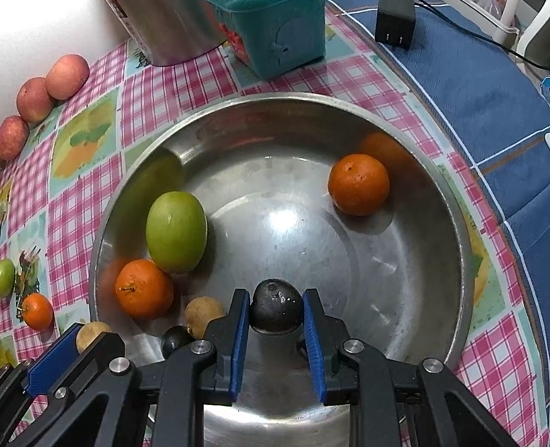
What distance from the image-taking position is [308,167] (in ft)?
0.576

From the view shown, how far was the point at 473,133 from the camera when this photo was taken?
16.4 centimetres

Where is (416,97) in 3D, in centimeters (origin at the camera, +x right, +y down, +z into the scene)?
(11.8, -10.6, 18.2)

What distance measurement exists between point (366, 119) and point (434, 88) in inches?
4.33

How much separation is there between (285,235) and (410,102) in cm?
15.0

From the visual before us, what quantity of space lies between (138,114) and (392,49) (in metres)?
0.261

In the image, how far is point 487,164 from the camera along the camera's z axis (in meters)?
0.155

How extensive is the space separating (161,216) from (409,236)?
0.148 m

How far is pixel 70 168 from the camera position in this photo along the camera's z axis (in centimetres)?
22.8

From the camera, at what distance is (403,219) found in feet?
0.490

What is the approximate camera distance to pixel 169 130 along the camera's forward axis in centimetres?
16.9

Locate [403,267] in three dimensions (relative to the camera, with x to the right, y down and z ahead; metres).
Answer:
(0.077, 0.026, 0.145)

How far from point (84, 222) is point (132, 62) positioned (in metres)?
0.224

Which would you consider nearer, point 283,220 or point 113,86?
point 283,220

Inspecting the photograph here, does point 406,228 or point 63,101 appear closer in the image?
point 406,228

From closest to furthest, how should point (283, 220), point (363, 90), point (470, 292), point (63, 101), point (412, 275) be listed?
point (470, 292) < point (412, 275) < point (283, 220) < point (363, 90) < point (63, 101)

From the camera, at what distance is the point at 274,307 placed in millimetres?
110

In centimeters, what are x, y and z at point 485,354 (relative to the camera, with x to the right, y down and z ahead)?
(14.0, 8.6, 11.8)

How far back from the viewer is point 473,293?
0.107 metres

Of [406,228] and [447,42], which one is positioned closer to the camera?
[406,228]

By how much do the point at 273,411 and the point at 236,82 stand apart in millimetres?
260

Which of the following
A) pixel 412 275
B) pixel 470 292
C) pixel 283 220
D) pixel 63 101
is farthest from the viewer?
pixel 63 101

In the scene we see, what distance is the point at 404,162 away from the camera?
140 millimetres
